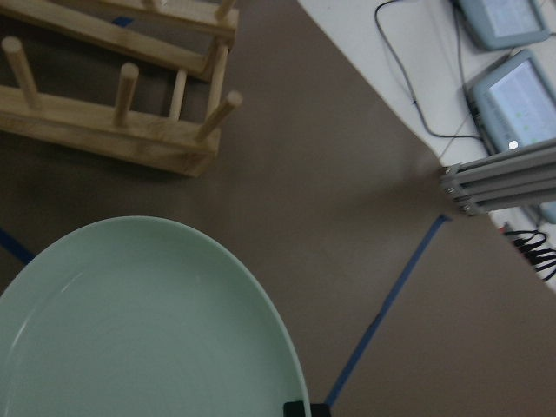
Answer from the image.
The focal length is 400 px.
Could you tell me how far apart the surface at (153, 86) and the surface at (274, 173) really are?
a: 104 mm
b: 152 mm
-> b
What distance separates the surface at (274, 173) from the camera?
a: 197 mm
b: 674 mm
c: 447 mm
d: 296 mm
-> c
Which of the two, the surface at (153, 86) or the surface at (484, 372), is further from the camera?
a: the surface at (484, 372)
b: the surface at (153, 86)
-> a
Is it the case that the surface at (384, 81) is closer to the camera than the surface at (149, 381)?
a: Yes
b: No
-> b
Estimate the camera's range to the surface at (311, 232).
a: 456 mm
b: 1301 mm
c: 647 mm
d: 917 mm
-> a
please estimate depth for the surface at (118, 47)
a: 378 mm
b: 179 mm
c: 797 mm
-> a
